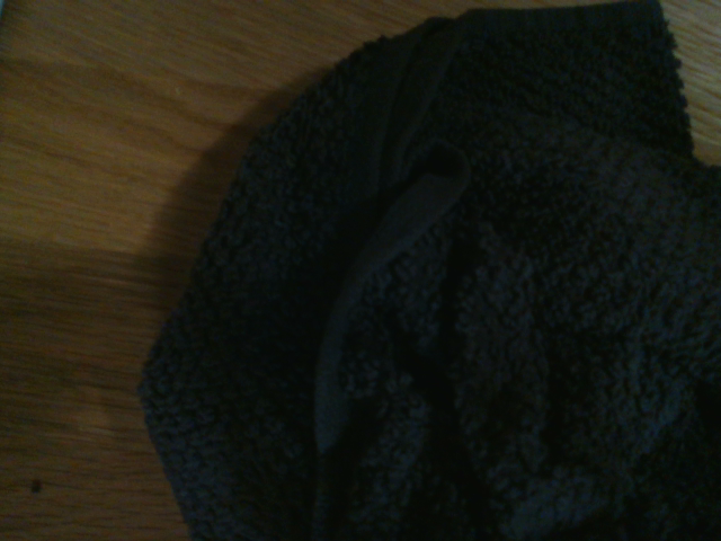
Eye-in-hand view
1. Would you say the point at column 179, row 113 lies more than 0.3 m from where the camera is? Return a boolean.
false
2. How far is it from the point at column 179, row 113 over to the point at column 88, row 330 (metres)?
0.062
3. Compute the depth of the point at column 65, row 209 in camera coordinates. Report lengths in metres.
0.179
